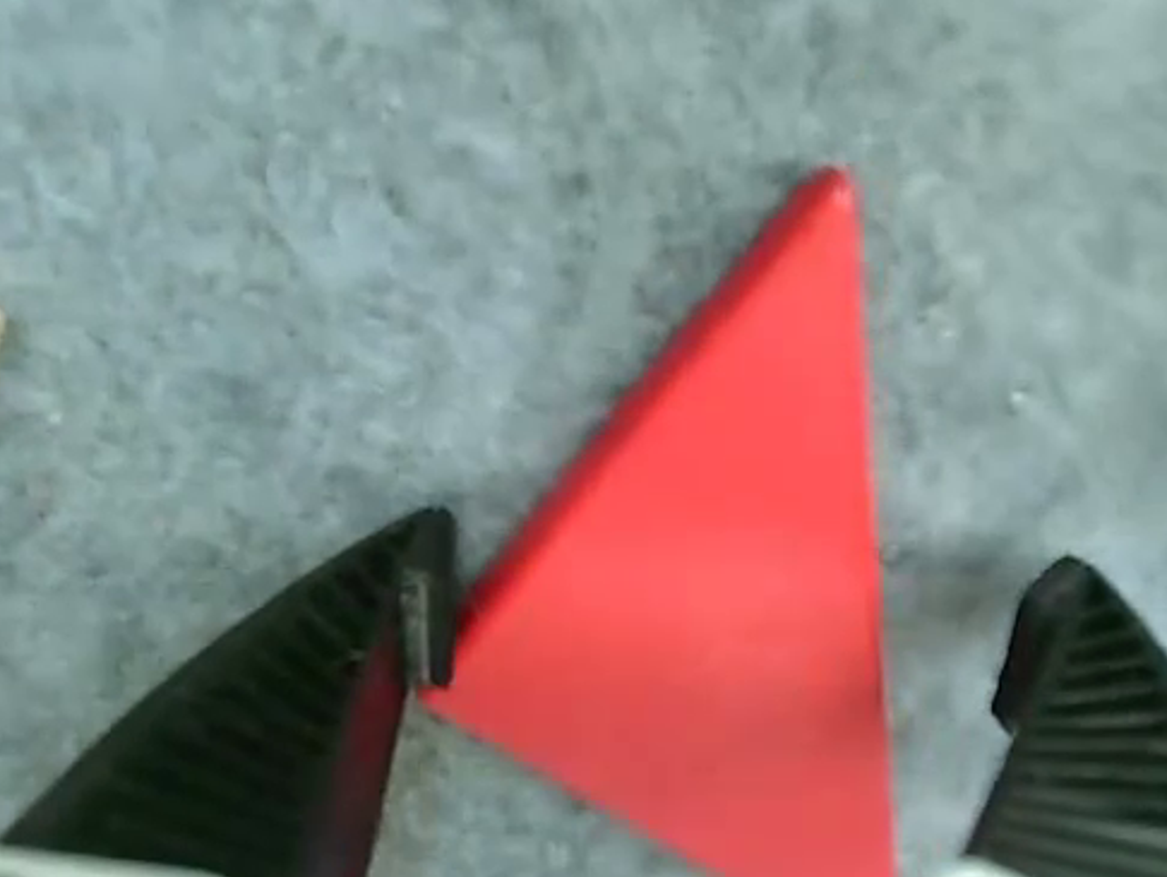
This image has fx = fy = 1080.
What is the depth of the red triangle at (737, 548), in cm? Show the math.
Physical span ≈ 3.8 cm
Edge pixels: (500, 560), (872, 542)
Apparent span = sqrt((872 - 500)^2 + (560 - 542)^2) = 372 px
Distance = focal length * physical span / apparent span = 1080 * 3.8 / 372 = 11.0 cm
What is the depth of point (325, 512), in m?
0.116
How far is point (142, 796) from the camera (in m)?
0.081
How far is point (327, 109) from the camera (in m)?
0.102
